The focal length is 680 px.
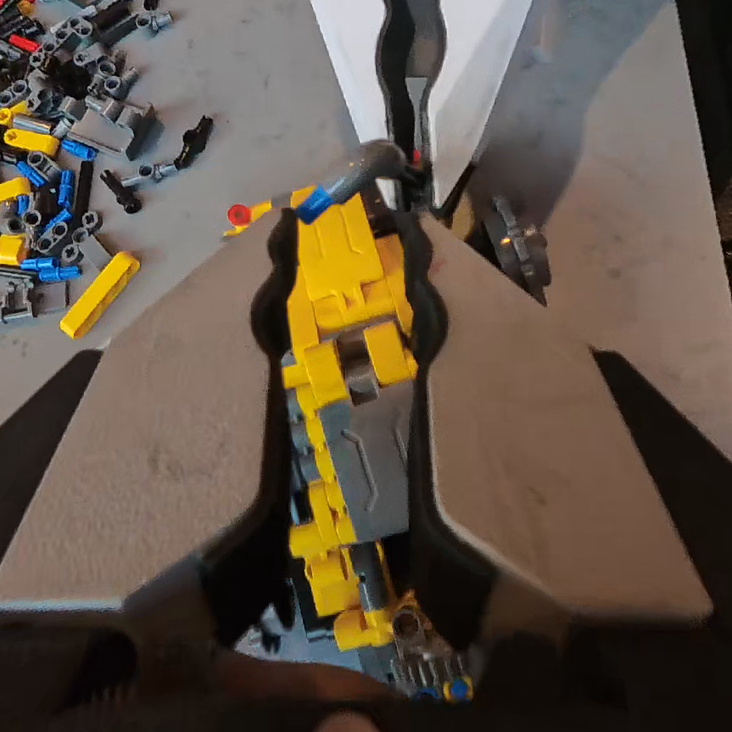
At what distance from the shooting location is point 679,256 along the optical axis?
24.5 centimetres

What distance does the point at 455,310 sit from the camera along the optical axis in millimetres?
101

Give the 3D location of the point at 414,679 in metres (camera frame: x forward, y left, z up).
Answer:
(0.169, -0.011, -0.070)

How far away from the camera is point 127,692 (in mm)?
68

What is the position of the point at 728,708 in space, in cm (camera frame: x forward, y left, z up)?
(6.1, -3.0, -2.7)

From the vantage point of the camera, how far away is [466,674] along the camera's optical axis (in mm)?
170

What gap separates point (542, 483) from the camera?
0.078 metres

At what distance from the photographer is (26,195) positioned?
28.1 cm

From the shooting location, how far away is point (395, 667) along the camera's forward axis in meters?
0.173

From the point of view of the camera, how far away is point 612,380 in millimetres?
91

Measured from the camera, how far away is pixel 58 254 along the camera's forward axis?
27.8 cm
